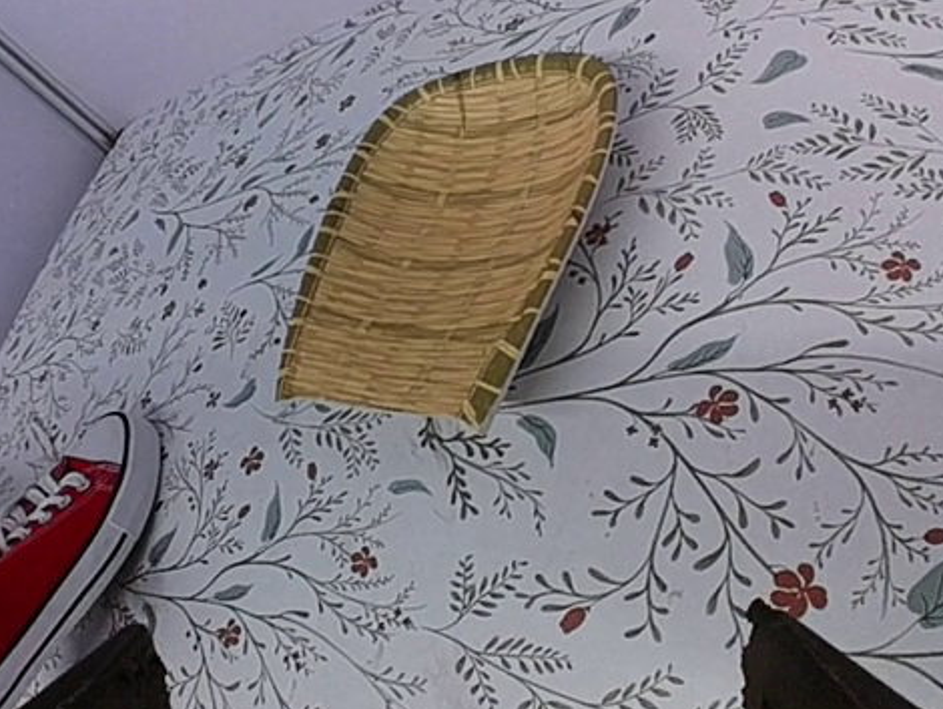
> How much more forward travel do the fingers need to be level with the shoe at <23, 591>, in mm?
The shoe at <23, 591> is 149 millimetres ahead.
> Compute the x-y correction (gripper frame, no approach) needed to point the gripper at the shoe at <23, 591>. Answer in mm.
Go 230 millimetres to the left and 176 millimetres down.
